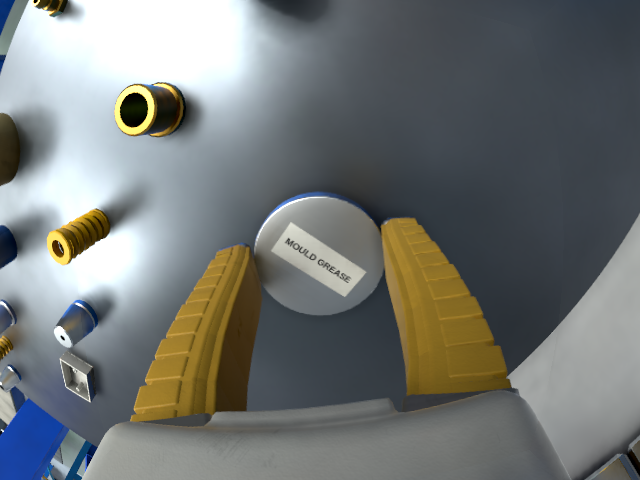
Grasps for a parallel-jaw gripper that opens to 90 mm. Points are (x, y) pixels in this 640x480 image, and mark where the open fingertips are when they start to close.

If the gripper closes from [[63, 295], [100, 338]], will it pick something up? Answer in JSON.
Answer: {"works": true}

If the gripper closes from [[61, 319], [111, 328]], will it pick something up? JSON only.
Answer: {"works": true}

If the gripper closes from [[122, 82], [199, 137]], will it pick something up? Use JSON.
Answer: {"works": true}

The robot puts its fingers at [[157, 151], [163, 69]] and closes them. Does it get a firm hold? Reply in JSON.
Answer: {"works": true}

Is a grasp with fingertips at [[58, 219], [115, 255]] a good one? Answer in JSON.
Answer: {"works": true}

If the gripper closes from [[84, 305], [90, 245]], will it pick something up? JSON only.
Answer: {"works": false, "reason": "finger_hits_object"}

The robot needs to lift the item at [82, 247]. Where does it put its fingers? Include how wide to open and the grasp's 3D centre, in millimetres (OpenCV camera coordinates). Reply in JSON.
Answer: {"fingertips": [[71, 203], [99, 259]], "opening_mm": 47, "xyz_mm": [-170, -6, 180]}

